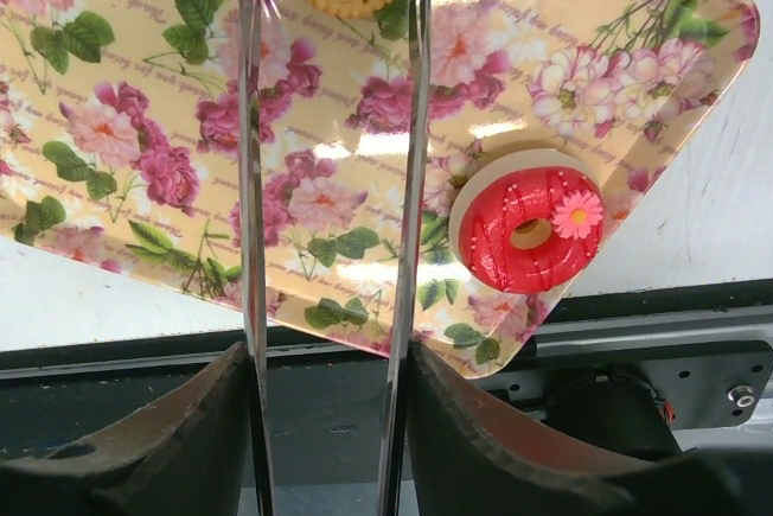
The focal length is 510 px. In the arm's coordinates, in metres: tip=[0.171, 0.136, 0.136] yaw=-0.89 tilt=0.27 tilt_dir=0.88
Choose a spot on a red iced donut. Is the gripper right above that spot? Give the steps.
Red iced donut: pixel (525, 214)
Where the gripper would land: (344, 185)
Offset right in the picture ≈ 0.078 m
Offset up in the picture ≈ 0.002 m
Picture right, in the arm's axes = (cos(yaw), sin(yaw)) = (cos(-0.89), sin(-0.89)) = (0.629, -0.777)
Picture up, in the arm's axes = (-sin(yaw), cos(yaw)) = (0.777, 0.629)
Move = offset right * picture right + offset up * picture up = 0.078 * (0.629, -0.777) + 0.002 * (0.777, 0.629) = (0.051, -0.059) m
Goal = tip + move = (0.171, 0.136) + (0.051, -0.059) = (0.222, 0.077) m
Distance to move = sqrt(0.051^2 + (-0.059)^2) = 0.078 m
Lined up (within 0.02 m)? 0.078 >= 0.02, so no
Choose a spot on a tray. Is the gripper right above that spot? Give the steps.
Tray: pixel (100, 101)
Where the gripper would land: (344, 185)
Offset right in the picture ≈ -0.110 m
Offset up in the picture ≈ 0.039 m
Picture right, in the arm's axes = (cos(yaw), sin(yaw)) = (cos(-0.89), sin(-0.89)) = (0.629, -0.777)
Picture up, in the arm's axes = (-sin(yaw), cos(yaw)) = (0.777, 0.629)
Move = offset right * picture right + offset up * picture up = -0.110 * (0.629, -0.777) + 0.039 * (0.777, 0.629) = (-0.039, 0.110) m
Goal = tip + move = (0.171, 0.136) + (-0.039, 0.110) = (0.132, 0.246) m
Distance to move = sqrt((-0.039)^2 + 0.110^2) = 0.117 m
Lined up (within 0.02 m)? 0.117 >= 0.02, so no
